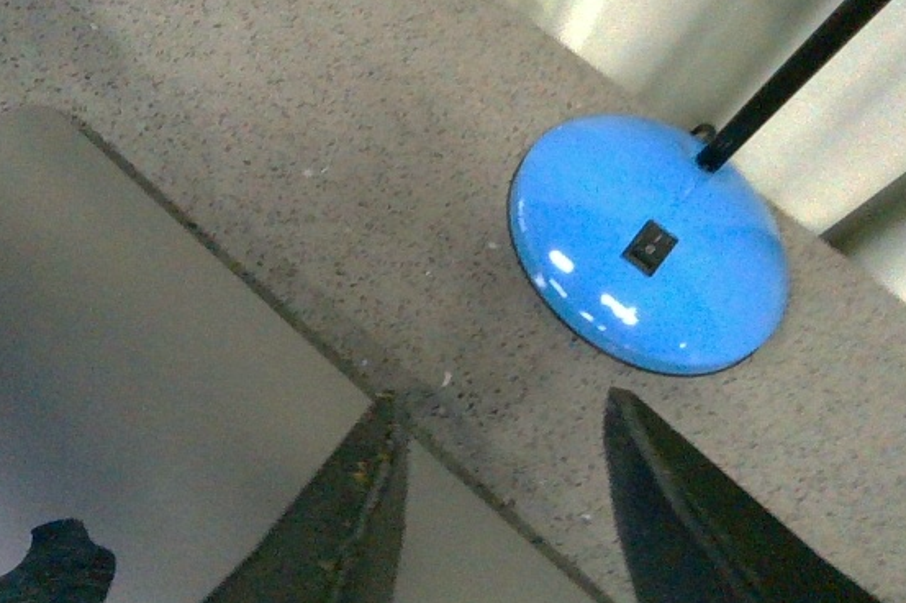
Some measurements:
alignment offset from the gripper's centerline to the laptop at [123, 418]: 0.110 m left, 0.078 m down
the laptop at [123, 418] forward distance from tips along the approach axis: 0.079 m
